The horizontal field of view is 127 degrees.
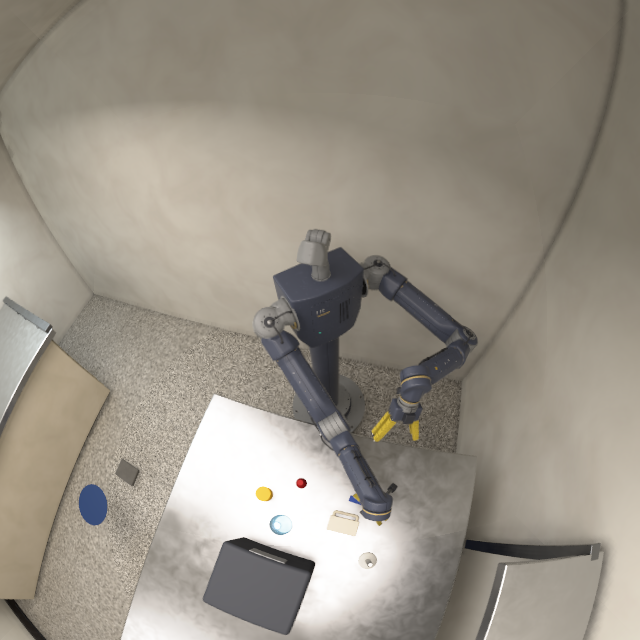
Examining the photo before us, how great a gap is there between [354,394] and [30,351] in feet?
8.300

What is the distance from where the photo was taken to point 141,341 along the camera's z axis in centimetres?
257.8

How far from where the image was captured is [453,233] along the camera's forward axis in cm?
120.3

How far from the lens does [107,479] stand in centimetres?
171.5

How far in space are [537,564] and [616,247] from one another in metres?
0.945

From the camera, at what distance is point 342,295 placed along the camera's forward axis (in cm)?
102.2

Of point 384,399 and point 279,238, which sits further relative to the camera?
point 384,399

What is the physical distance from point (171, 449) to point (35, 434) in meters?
1.216

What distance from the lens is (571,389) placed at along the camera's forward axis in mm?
745

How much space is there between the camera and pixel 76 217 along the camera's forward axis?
1891 millimetres

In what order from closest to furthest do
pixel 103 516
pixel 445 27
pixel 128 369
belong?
pixel 445 27 → pixel 103 516 → pixel 128 369

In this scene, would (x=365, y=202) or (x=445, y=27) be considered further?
(x=365, y=202)

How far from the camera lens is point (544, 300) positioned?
3.504 feet

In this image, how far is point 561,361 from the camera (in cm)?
85.3

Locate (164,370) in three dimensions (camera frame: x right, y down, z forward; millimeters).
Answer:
(-1427, 463, 2365)

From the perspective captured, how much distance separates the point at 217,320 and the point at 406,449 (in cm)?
201.6

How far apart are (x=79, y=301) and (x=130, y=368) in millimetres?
1562

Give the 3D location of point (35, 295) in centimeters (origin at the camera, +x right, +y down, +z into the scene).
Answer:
(-329.9, -28.4, 218.6)

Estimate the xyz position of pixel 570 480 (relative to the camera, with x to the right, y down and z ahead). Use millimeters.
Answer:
(818, 524, 586)

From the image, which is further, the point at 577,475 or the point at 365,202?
the point at 365,202

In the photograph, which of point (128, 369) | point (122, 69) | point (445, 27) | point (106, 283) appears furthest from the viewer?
point (106, 283)

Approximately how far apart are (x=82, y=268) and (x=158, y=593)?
135.59 inches

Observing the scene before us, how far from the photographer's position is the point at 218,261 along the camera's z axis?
185.9cm
